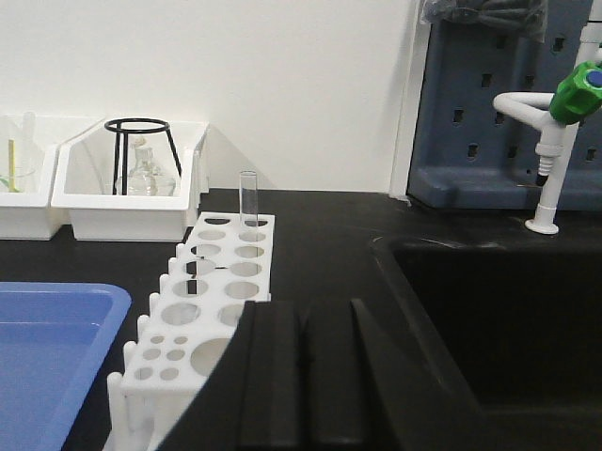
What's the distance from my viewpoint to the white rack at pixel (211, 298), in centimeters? ~30.2 cm.
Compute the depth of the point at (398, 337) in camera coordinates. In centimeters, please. ~43.0 cm.
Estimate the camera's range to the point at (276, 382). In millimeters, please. ~81 mm.
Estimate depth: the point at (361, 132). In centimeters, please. ~77.7 cm.
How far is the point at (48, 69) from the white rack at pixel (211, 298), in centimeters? ~57.9 cm.
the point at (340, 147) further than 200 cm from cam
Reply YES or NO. NO.
